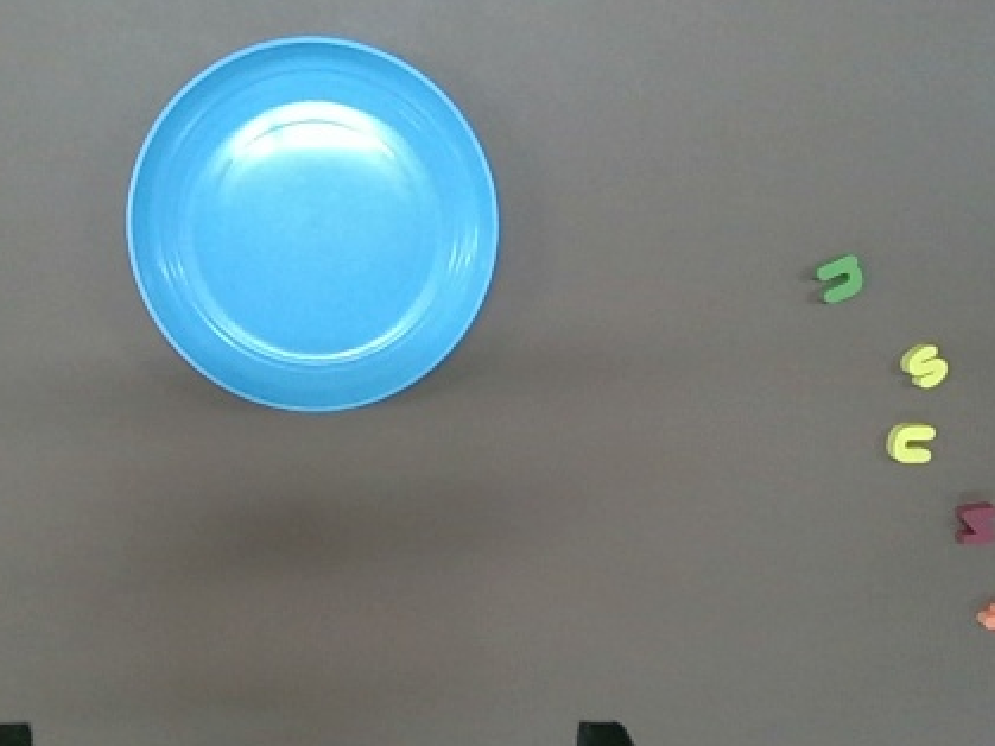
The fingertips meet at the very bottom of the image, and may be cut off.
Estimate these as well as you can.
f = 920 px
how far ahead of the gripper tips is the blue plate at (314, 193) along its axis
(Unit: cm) 35.3 centimetres.
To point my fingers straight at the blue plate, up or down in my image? Up.
